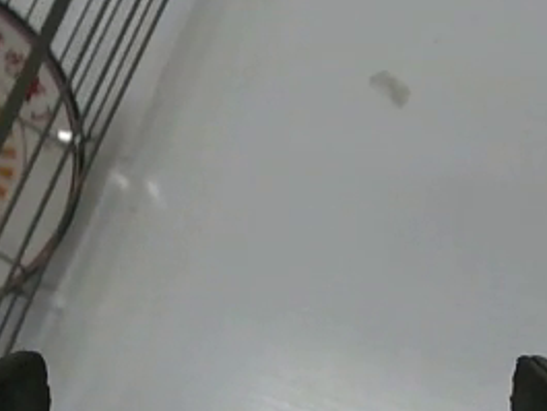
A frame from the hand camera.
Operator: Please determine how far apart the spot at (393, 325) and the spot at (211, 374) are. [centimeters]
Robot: 10.7 centimetres
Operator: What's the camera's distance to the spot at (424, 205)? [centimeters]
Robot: 42.8 centimetres
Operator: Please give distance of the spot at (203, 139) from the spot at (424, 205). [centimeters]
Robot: 16.2 centimetres
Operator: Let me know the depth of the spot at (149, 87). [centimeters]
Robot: 56.8 centimetres
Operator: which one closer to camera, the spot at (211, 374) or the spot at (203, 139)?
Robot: the spot at (211, 374)
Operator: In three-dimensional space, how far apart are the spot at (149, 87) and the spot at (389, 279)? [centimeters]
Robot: 24.0 centimetres
